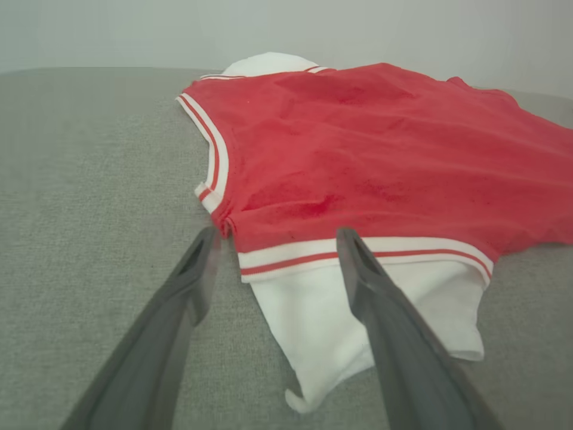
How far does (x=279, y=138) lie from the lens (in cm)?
24.9

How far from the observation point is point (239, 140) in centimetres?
24.4

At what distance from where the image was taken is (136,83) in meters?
0.33

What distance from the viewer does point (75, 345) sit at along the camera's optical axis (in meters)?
0.13

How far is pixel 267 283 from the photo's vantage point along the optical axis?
0.16 m

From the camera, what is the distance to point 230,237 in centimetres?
17.7

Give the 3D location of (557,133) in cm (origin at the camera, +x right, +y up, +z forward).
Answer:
(31.2, 9.4, 33.9)

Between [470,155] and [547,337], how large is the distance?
6.57 inches

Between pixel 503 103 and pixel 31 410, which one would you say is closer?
pixel 31 410

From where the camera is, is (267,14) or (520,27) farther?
(520,27)

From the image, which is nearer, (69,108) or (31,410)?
(31,410)

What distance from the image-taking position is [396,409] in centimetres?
6.3

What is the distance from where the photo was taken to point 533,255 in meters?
0.21

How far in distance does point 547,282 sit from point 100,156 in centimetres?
33.3

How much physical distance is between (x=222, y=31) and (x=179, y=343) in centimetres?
61.2

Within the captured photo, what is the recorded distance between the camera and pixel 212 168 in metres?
0.22

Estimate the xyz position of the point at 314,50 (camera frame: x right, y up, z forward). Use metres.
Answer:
(0.056, 0.333, 0.596)

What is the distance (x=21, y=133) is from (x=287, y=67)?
0.910 feet

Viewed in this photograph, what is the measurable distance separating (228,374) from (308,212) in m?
0.10

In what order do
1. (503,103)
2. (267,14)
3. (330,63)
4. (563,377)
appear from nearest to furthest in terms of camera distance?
(563,377) → (503,103) → (267,14) → (330,63)

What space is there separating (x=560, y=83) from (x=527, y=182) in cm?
75.3

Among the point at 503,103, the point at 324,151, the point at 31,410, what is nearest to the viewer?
the point at 31,410

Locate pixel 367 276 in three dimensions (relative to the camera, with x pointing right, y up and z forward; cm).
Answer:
(2.3, -1.8, 8.4)
